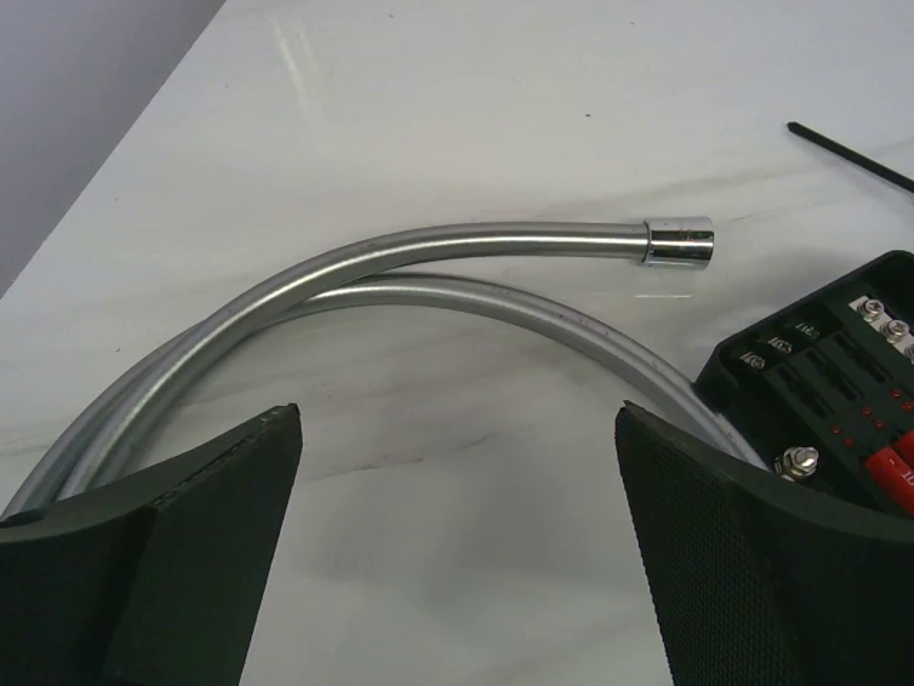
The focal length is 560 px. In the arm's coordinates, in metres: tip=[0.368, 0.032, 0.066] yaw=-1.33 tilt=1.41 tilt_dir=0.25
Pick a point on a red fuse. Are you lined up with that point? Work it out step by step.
Red fuse: at (887, 468)
Where the gripper would land, going straight down: (447, 486)
Error right in the picture ≈ 0.131 m
Error up in the picture ≈ -0.009 m (measured in the arm's xy plane; from this camera angle, the point appears above the landing spot)
Picture right, in the arm's axes = (cos(yaw), sin(yaw)) = (cos(-1.33), sin(-1.33)) = (0.238, -0.971)
Picture up, in the arm's axes = (-sin(yaw), cos(yaw)) = (0.971, 0.238)
Move = error right × picture right + error up × picture up = 0.131 × (0.238, -0.971) + (-0.009) × (0.971, 0.238) = (0.022, -0.129) m
Goal = tip + move = (0.368, 0.032) + (0.022, -0.129) = (0.390, -0.097) m
Distance to move = √(0.022² + (-0.129)²) = 0.131 m
Lined up (within 0.02 m)? 0.131 ≥ 0.02, so no
